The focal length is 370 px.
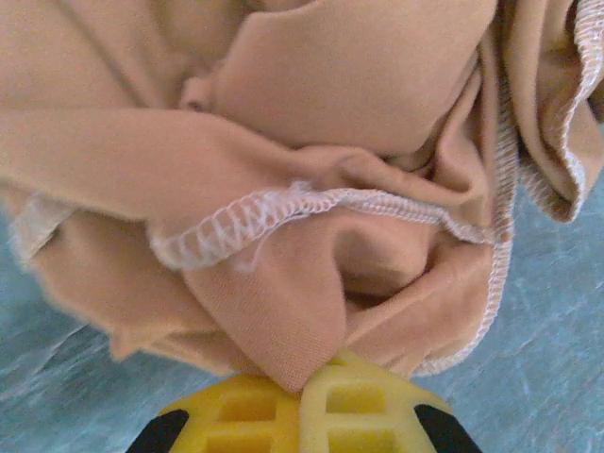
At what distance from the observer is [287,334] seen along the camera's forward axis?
0.224 feet

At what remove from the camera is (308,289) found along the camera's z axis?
73 mm

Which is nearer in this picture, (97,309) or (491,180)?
(97,309)

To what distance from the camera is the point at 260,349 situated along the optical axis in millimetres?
68

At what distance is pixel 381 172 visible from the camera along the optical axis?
0.093 m

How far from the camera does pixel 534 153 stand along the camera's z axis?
10.4 centimetres

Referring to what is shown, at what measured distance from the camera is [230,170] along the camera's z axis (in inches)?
2.93

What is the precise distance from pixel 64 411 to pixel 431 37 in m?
0.130

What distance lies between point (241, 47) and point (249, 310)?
0.053 metres

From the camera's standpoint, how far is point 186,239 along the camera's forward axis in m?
0.065

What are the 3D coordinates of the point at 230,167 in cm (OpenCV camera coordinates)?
(-1.3, -1.2, 7.5)

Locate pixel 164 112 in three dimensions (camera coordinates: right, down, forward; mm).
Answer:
(-26, -22, 71)

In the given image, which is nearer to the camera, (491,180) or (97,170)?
(97,170)

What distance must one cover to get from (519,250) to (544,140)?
0.301ft

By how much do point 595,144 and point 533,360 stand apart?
0.129 metres

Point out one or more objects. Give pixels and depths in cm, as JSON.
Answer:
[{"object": "crumpled shirt", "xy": [359, 85], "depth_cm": 8.1}]

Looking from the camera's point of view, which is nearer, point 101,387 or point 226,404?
point 226,404

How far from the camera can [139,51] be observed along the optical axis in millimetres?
82
